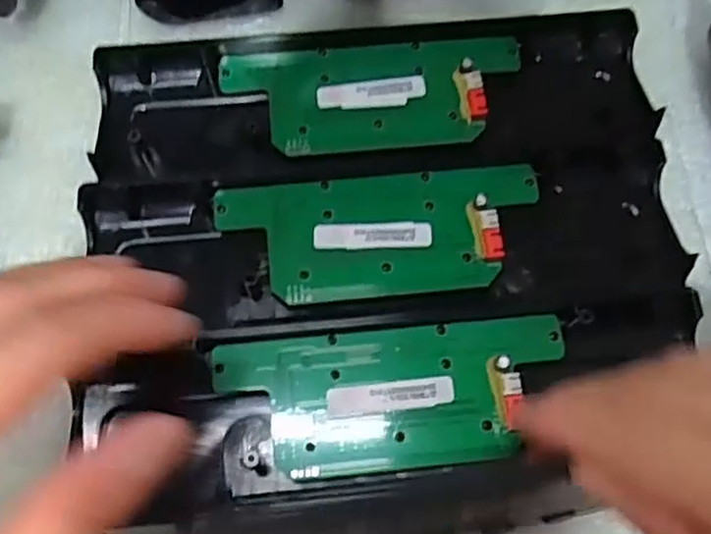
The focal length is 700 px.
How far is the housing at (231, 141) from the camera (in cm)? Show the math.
Edge pixels: (96, 141), (660, 112)
Real span ≈ 26.0 cm
Apparent span = sqrt((660 - 96)^2 + (141 - 112)^2) = 565 px
Distance = focal length * real span / apparent span = 700 * 26.0 / 565 = 32.2 cm
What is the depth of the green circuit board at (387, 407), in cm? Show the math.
Edge pixels: (214, 390), (564, 356)
Real span ≈ 13.5 cm
Apparent span = sqrt((564 - 214)^2 + (390 - 356)^2) = 352 px
Distance = focal length * real span / apparent span = 700 * 13.5 / 352 = 26.8 cm
